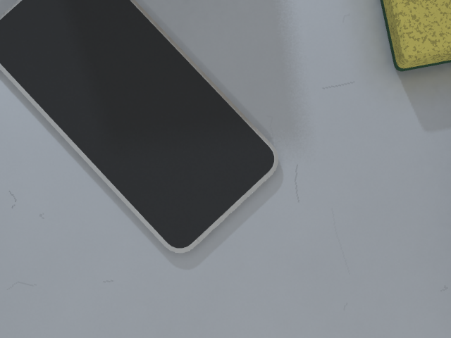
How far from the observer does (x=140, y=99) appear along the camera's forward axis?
1.726 ft

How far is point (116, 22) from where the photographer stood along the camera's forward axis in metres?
0.53

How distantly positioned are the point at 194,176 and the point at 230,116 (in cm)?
3.3

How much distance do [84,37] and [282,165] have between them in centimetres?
11.2

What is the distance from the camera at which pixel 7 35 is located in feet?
1.74

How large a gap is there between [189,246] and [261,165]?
51 millimetres

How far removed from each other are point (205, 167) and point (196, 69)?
4.7 centimetres

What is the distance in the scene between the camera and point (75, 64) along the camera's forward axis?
0.53 metres

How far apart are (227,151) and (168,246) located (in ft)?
0.17

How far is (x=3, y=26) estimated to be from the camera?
1.738 feet

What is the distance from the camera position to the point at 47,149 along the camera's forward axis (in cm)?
53.2

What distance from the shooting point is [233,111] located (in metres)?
0.53

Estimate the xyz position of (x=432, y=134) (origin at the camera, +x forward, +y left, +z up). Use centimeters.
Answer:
(53.3, -9.9, 1.7)

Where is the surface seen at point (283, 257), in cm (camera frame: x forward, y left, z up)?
(52.6, -2.8, -4.2)

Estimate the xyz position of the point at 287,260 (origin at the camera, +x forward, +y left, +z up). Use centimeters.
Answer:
(52.6, -3.0, -4.3)

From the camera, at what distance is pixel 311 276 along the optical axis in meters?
0.53

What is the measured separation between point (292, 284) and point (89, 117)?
0.12m

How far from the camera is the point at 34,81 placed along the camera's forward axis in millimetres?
527
